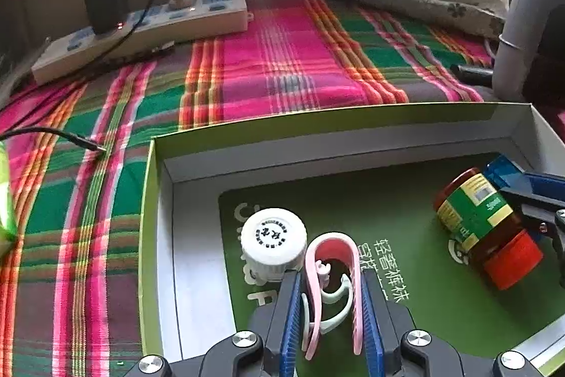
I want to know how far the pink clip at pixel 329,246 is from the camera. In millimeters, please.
124 millimeters
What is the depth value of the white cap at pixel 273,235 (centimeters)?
12.2 centimeters
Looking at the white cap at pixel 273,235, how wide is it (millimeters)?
26 millimeters
